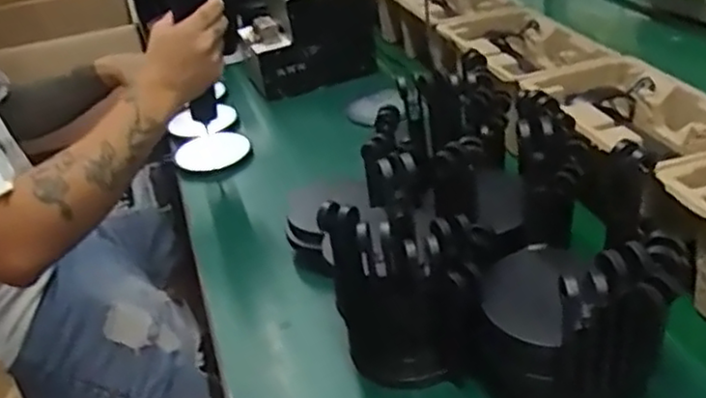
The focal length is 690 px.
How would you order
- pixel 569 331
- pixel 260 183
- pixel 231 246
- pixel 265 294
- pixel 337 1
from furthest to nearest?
1. pixel 337 1
2. pixel 260 183
3. pixel 231 246
4. pixel 265 294
5. pixel 569 331

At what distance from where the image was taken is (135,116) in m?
0.762

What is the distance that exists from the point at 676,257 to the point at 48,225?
0.578 m

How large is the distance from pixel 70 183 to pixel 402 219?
0.409 meters

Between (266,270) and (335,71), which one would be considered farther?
(335,71)

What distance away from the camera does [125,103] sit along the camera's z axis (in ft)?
2.492

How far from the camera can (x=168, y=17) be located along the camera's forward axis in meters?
0.796

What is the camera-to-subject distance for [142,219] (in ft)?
3.624

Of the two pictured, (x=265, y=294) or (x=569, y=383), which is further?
(x=265, y=294)

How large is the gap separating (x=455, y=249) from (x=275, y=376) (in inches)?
8.09

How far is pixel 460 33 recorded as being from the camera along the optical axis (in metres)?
0.911

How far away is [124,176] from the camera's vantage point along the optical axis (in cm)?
76.2

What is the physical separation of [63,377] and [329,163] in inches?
17.22

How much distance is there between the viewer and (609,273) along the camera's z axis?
384 millimetres

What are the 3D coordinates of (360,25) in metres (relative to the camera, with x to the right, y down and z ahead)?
(0.012, -0.253, 0.998)

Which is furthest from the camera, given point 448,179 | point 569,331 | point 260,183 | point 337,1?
point 337,1

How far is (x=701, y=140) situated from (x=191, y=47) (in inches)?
21.31

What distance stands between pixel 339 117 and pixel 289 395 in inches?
18.64

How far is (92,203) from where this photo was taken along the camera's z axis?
0.752m

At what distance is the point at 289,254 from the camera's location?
0.711m

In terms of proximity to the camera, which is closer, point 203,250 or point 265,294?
point 265,294

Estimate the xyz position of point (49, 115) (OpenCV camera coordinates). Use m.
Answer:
(-0.482, -0.133, 1.108)

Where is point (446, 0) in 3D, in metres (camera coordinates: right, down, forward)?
(0.150, -0.317, 1.084)
